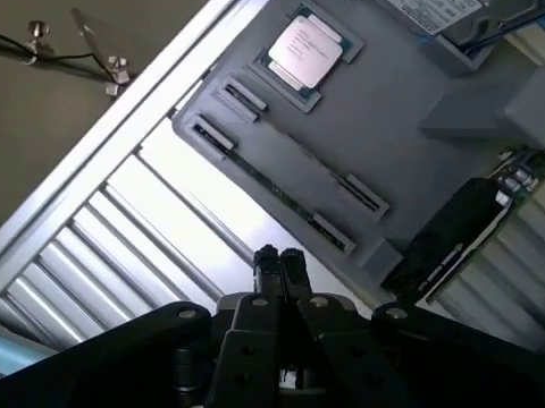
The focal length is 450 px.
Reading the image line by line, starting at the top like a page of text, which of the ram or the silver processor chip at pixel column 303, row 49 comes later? The ram.
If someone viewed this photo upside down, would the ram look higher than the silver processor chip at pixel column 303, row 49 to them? Yes.
